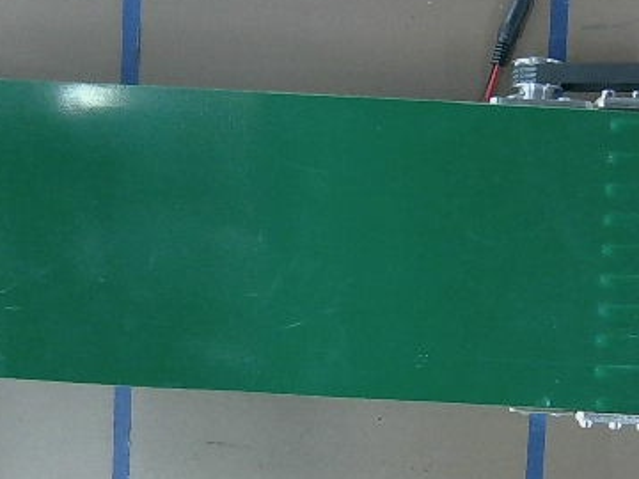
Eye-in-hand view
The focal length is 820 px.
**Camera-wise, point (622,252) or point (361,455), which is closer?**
Closer: point (622,252)

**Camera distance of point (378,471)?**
The depth is 47.4 centimeters.

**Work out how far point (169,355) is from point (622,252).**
Somewhere around 22.9 centimeters.

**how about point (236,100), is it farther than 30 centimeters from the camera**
Yep

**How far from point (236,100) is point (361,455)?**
21.3 centimeters or so.

